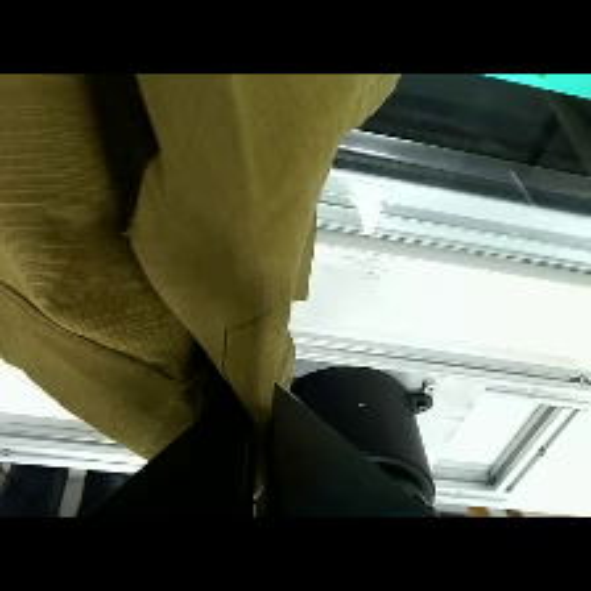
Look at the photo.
the surface at (362, 193) or the surface at (499, 412) in front = the surface at (362, 193)
the surface at (383, 265)-the surface at (463, 383) closer to camera = the surface at (383, 265)
range to the surface at (365, 346) = 16.4 inches
distance camera to the surface at (584, 270) = 15.0 inches
